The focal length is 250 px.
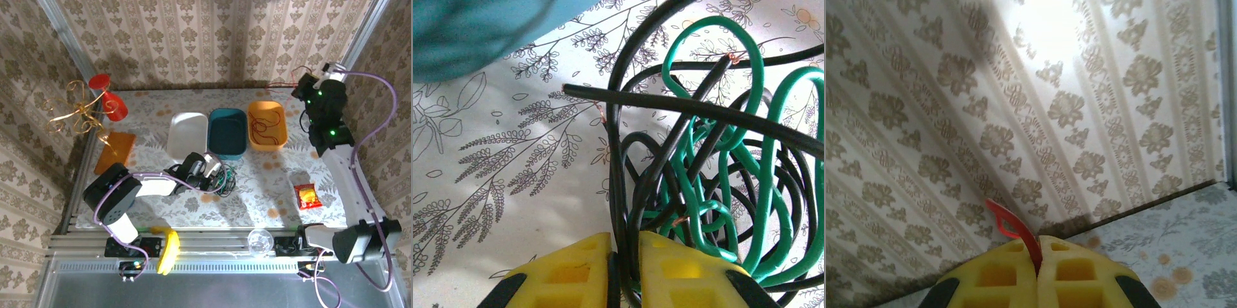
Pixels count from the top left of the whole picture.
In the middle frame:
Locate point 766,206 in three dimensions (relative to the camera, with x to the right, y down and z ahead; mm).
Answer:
(39, 14, 67)

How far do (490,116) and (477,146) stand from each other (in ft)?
0.048

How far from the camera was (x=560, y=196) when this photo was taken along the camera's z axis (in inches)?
4.25

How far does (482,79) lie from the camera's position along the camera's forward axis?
0.375 ft

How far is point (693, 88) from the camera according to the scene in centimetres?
13.8

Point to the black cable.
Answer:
(617, 161)

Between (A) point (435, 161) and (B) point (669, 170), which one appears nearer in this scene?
(B) point (669, 170)

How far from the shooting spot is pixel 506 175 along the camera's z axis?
10.6 cm

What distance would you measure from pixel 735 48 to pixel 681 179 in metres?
0.116

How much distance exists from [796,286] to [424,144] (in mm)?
153

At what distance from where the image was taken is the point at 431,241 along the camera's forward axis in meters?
0.094

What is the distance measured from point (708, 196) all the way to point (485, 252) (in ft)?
0.307

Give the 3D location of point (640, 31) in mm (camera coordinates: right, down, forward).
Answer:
(6, -34, 68)

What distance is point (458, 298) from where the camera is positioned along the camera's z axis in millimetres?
91

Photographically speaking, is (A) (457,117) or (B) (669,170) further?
(A) (457,117)

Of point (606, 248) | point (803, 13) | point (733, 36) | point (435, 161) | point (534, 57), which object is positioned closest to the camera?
point (606, 248)

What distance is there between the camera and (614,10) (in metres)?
0.141

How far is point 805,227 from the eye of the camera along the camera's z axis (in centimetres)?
12.8
